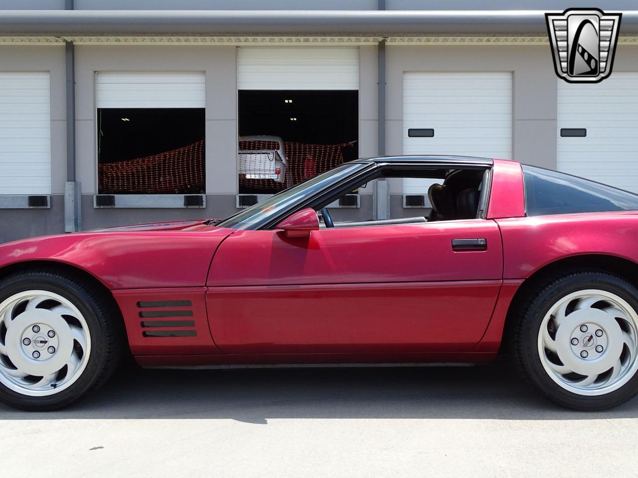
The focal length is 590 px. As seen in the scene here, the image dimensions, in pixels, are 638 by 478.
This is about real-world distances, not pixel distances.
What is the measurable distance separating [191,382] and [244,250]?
1.11m

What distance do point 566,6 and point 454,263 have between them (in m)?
8.98

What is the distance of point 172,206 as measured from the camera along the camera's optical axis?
33.1ft

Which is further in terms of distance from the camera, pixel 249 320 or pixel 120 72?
pixel 120 72

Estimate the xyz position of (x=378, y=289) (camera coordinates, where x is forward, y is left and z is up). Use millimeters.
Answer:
(2971, -302, -254)

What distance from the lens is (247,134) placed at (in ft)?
33.8

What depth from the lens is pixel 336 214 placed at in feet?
13.8

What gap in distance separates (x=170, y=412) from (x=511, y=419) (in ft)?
5.78

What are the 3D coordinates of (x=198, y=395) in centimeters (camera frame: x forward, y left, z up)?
(338, 70, -90)

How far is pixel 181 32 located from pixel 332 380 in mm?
7633

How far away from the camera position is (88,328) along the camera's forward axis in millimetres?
3000

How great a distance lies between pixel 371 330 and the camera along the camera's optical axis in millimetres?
3000

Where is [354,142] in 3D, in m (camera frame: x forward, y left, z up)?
(10.34, -0.63, 1.71)

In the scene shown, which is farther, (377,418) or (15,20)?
(15,20)

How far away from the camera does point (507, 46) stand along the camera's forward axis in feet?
33.2

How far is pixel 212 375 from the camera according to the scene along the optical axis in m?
3.78

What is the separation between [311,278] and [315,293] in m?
0.08

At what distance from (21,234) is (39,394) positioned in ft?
26.1

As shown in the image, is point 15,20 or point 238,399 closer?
point 238,399

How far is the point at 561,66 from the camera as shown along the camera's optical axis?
33.6 feet

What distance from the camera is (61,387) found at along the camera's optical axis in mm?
3037
